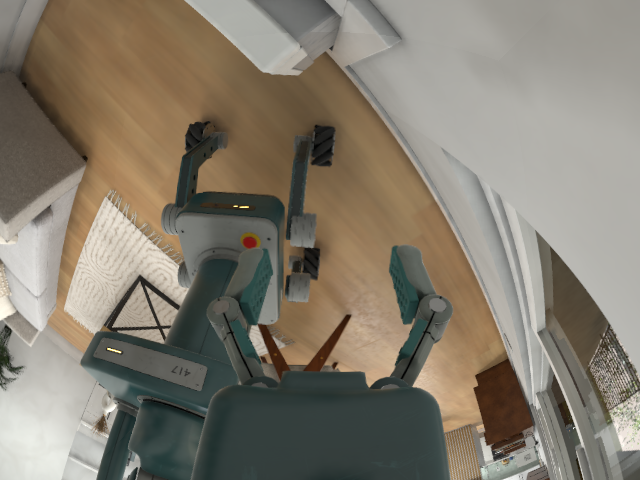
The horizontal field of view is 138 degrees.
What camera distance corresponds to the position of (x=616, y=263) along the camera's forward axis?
0.067 m

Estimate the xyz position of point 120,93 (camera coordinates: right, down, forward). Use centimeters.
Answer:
(-80.9, -59.4, 74.3)

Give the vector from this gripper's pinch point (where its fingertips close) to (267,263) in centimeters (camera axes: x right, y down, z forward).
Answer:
(-2.9, -0.1, 0.1)

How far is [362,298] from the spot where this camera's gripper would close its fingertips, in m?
1.296

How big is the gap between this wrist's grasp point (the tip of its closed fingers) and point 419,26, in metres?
0.165

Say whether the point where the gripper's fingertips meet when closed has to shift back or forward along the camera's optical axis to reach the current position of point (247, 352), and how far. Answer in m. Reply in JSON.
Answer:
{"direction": "back", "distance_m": 0.043}

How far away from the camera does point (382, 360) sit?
1761mm

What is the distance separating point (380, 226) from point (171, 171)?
91.4 cm

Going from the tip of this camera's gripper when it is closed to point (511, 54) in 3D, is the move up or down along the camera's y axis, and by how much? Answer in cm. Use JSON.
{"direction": "up", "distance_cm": 9.0}

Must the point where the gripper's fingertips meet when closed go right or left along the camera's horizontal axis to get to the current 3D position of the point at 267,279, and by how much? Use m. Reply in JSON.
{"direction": "left", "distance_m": 0.029}

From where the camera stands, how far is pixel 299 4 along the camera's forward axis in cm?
21.0

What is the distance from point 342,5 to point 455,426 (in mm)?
5318

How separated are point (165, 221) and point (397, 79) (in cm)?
63.8

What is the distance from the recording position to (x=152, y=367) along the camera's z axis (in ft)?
0.972

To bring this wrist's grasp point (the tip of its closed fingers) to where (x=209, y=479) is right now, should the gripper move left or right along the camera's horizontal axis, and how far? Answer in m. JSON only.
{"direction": "left", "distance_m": 0.027}

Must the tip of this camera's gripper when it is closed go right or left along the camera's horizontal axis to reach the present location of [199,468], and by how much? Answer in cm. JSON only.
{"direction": "left", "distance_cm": 3.0}

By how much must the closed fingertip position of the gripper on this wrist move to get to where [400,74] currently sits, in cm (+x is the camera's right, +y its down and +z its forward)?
(9.2, -21.0, 14.6)

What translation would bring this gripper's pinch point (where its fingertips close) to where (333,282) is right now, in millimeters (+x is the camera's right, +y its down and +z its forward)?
(62, 197, 1176)

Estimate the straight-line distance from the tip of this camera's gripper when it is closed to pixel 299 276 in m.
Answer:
0.679

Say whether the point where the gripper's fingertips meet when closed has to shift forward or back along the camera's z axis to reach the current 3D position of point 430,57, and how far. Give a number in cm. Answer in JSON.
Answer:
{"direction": "forward", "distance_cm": 3.4}
